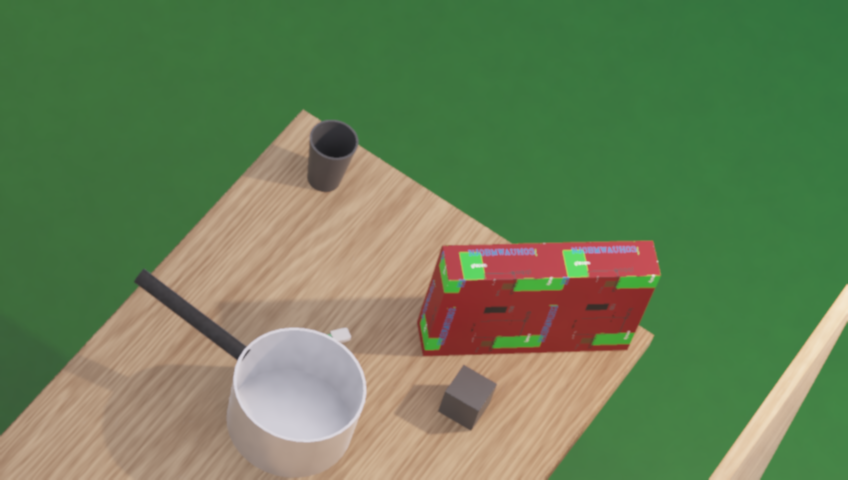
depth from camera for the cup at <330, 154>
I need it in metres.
3.95
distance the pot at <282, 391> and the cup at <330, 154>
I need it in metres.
0.38
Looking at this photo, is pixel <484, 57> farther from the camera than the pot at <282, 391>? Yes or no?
yes
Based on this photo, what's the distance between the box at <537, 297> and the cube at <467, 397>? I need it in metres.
0.16
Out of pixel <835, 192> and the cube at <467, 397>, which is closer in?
cube at <467, 397>
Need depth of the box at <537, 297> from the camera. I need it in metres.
3.74
